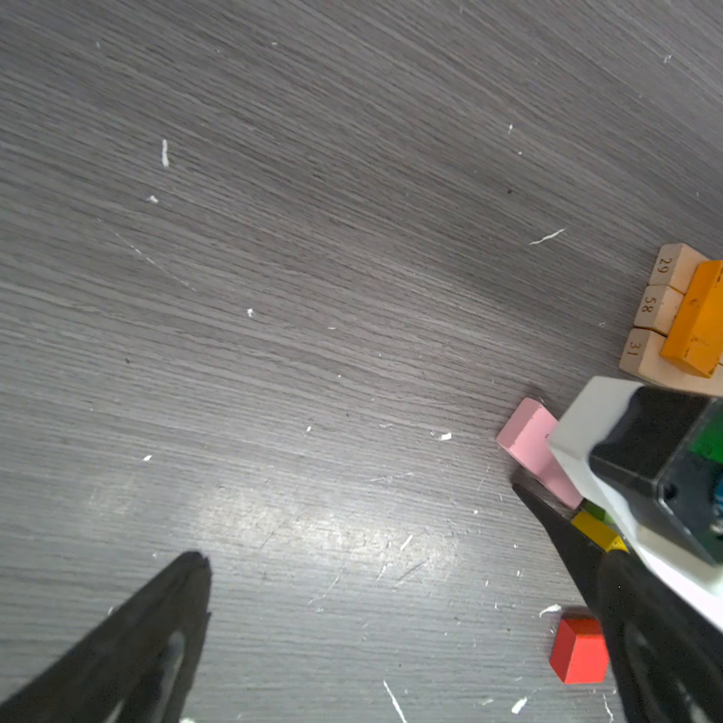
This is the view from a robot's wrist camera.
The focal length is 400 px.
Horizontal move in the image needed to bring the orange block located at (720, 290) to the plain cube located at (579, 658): left.
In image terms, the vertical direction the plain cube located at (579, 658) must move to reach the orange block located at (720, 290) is up.
